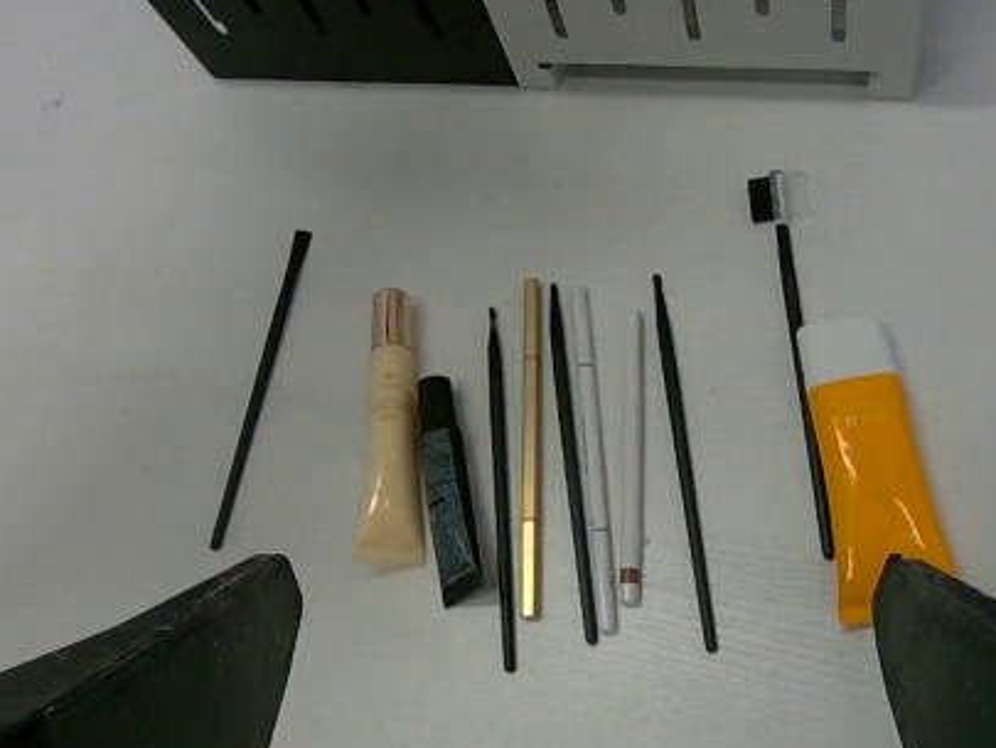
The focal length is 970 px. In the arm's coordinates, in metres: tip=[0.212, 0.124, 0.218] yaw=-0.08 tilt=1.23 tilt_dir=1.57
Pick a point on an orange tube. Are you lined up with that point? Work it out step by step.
Orange tube: pixel (871, 471)
Going straight down, the gripper lands at: (733, 711)
Error right in the picture ≈ 0.058 m
Error up in the picture ≈ 0.082 m
Picture right, in the arm's axes = (cos(yaw), sin(yaw)) = (cos(-0.08), sin(-0.08)) = (0.997, -0.080)
Picture up, in the arm's axes = (-sin(yaw), cos(yaw)) = (0.080, 0.997)
Move = error right * picture right + error up * picture up = 0.058 * (0.997, -0.080) + 0.082 * (0.080, 0.997) = (0.064, 0.077) m
Target = tip + move = (0.212, 0.124) + (0.064, 0.077) = (0.276, 0.201) m
Length of the move = sqrt(0.064^2 + 0.077^2) = 0.100 m
Lined up (within 0.02 m)? 0.100 >= 0.02, so no
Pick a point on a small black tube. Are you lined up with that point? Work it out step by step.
Small black tube: pixel (446, 490)
Going straight down, the gripper lands at: (733, 711)
Error right in the picture ≈ -0.108 m
Error up in the picture ≈ 0.088 m
Picture right, in the arm's axes = (cos(yaw), sin(yaw)) = (cos(-0.08), sin(-0.08)) = (0.997, -0.080)
Picture up, in the arm's axes = (-sin(yaw), cos(yaw)) = (0.080, 0.997)
Move = error right * picture right + error up * picture up = -0.108 * (0.997, -0.080) + 0.088 * (0.080, 0.997) = (-0.101, 0.096) m
Target = tip + move = (0.212, 0.124) + (-0.101, 0.096) = (0.111, 0.220) m
Length of the move = sqrt((-0.101)^2 + 0.096^2) = 0.139 m
Lined up (within 0.02 m)? 0.139 >= 0.02, so no
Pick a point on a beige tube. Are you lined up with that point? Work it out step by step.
Beige tube: pixel (387, 434)
Going straight down, the gripper lands at: (733, 711)
Error right in the picture ≈ -0.137 m
Error up in the picture ≈ 0.115 m
Picture right, in the arm's axes = (cos(yaw), sin(yaw)) = (cos(-0.08), sin(-0.08)) = (0.997, -0.080)
Picture up, in the arm's axes = (-sin(yaw), cos(yaw)) = (0.080, 0.997)
Move = error right * picture right + error up * picture up = -0.137 * (0.997, -0.080) + 0.115 * (0.080, 0.997) = (-0.127, 0.126) m
Target = tip + move = (0.212, 0.124) + (-0.127, 0.126) = (0.085, 0.250) m
Length of the move = sqrt((-0.127)^2 + 0.126^2) = 0.179 m
Lined up (within 0.02 m)? 0.179 >= 0.02, so no
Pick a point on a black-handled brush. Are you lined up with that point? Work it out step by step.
Black-handled brush: pixel (798, 372)
Going straight down, the gripper lands at: (733, 711)
Error right in the picture ≈ 0.034 m
Error up in the picture ≈ 0.132 m
Picture right, in the arm's axes = (cos(yaw), sin(yaw)) = (cos(-0.08), sin(-0.08)) = (0.997, -0.080)
Picture up, in the arm's axes = (-sin(yaw), cos(yaw)) = (0.080, 0.997)
Move = error right * picture right + error up * picture up = 0.034 * (0.997, -0.080) + 0.132 * (0.080, 0.997) = (0.044, 0.129) m
Target = tip + move = (0.212, 0.124) + (0.044, 0.129) = (0.256, 0.253) m
Length of the move = sqrt(0.044^2 + 0.129^2) = 0.136 m
Lined up (within 0.02 m)? 0.136 >= 0.02, so no
